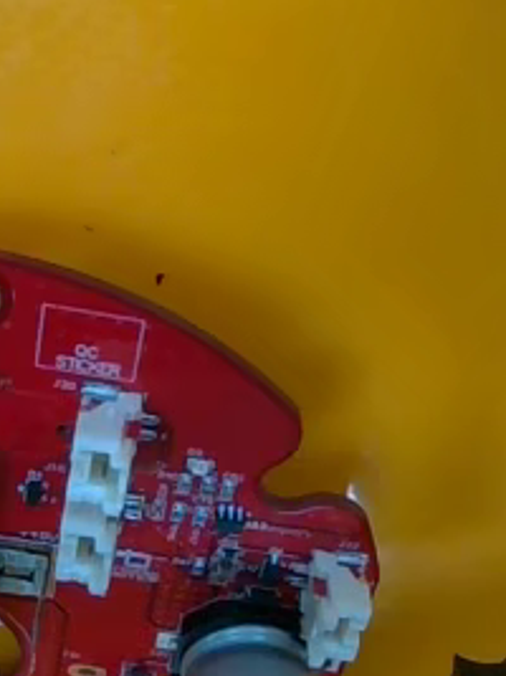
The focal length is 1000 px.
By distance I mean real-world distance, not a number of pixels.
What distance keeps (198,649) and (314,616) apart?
0.047 feet

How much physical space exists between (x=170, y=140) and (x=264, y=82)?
0.011 m

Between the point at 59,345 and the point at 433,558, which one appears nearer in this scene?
the point at 59,345

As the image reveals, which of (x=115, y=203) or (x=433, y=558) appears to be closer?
(x=115, y=203)

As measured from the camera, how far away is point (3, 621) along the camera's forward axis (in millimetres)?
115

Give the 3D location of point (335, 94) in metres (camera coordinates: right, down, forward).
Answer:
(0.008, -0.024, 0.097)

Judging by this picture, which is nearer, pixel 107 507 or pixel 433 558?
pixel 107 507

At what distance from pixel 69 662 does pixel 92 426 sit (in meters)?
0.039

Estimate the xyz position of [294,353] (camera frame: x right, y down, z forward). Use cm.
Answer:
(0.5, 0.1, 11.0)

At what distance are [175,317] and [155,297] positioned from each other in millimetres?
13

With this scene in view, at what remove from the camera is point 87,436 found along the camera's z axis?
0.094 metres

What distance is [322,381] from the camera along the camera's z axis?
4.39 inches

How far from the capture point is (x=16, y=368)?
9.5 cm

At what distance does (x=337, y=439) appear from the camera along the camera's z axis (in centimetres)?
11.5

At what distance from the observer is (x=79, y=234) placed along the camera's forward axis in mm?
102

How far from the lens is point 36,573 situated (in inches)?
4.33

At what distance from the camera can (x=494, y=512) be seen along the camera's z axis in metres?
0.121

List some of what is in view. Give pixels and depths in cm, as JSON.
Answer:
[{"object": "round red circuit board", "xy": [31, 451], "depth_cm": 10.1}]
